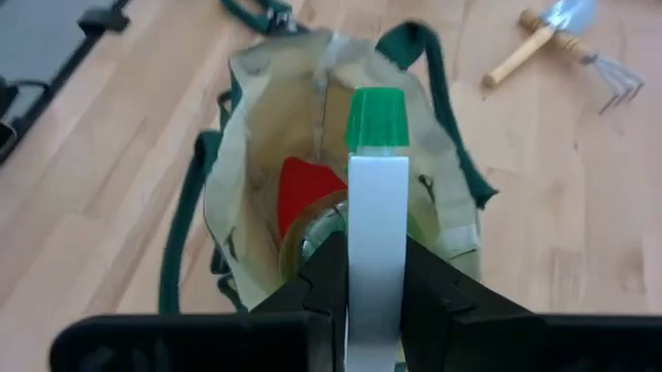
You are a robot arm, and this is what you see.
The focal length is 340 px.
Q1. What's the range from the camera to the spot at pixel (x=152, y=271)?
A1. approximately 0.290 meters

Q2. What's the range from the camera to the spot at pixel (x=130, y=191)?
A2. approximately 0.321 meters

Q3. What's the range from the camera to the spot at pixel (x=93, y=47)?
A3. approximately 0.401 meters

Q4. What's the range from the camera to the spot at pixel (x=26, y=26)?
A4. approximately 0.418 meters

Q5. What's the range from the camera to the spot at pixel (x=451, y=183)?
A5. approximately 0.165 meters

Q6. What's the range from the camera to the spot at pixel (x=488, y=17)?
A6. approximately 0.409 meters

